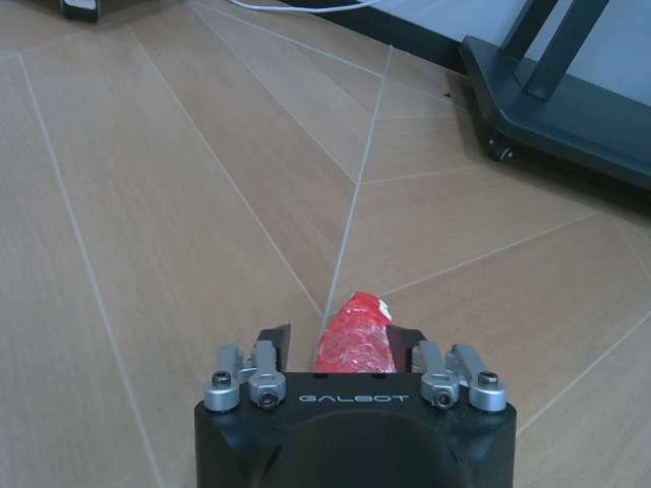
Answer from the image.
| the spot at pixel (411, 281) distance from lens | 360 millimetres. |
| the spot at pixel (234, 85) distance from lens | 529 millimetres. |
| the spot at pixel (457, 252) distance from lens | 410 millimetres. |
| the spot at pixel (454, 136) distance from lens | 628 millimetres. |
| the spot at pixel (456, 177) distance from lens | 532 millimetres. |
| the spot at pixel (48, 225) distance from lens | 288 millimetres. |
